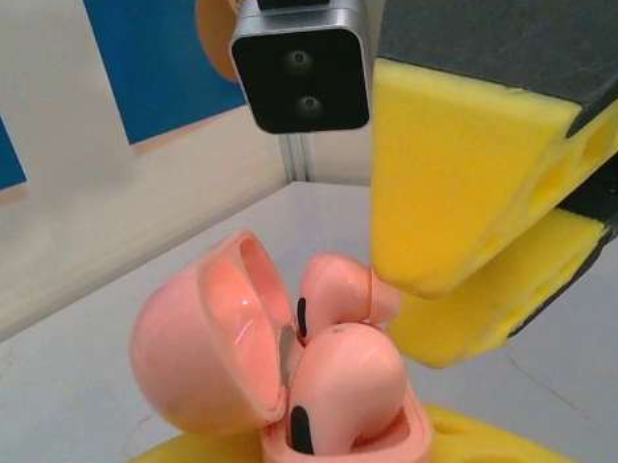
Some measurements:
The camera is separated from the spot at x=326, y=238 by 23.4 inches.
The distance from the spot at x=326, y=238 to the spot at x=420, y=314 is 18.4 inches.
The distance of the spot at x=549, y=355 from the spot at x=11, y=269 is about 20.0 inches.
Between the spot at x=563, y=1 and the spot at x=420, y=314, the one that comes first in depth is the spot at x=563, y=1.
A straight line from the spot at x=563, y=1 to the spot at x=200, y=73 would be 26.1 inches long.
